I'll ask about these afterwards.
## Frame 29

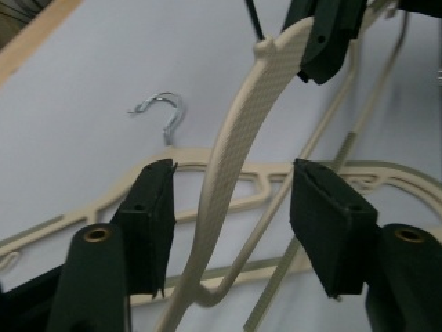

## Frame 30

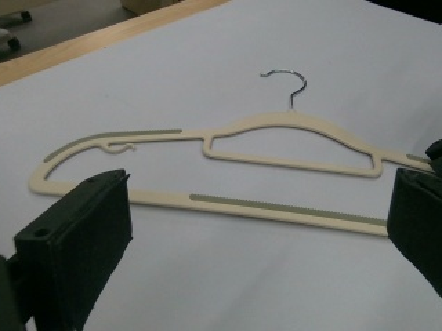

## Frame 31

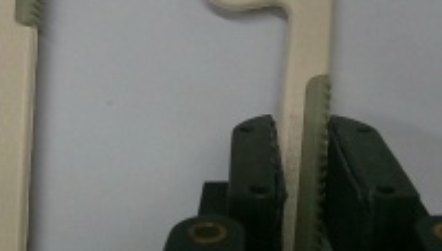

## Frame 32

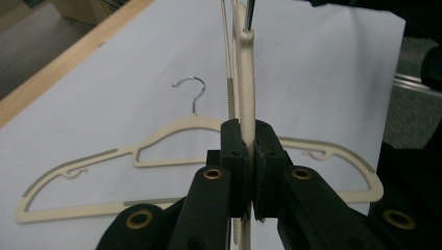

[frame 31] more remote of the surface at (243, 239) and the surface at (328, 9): the surface at (328, 9)
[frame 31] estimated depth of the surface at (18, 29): 117 millimetres
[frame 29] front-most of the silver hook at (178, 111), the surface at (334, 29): the surface at (334, 29)
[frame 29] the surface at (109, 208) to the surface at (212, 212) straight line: 201 millimetres
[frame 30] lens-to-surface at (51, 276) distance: 62 millimetres
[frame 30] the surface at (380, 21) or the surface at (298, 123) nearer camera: the surface at (298, 123)
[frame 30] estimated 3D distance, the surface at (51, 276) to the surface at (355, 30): 471 millimetres
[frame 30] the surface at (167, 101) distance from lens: 317 millimetres
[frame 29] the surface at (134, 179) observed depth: 273 millimetres
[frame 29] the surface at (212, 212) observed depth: 87 millimetres
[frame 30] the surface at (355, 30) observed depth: 417 millimetres
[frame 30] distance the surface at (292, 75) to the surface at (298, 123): 85 millimetres
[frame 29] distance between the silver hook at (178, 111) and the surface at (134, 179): 89 millimetres
